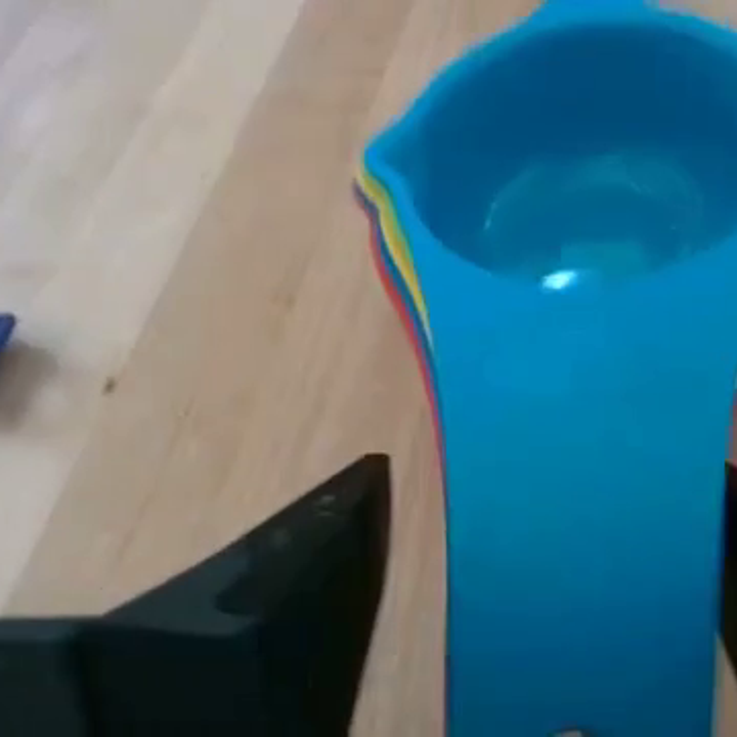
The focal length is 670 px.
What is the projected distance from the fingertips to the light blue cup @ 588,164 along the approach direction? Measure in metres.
0.044 metres or so.
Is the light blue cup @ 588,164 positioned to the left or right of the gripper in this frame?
My answer: right.
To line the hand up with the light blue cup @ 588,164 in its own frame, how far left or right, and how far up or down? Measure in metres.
Go 0.014 metres right and 0.050 metres up.
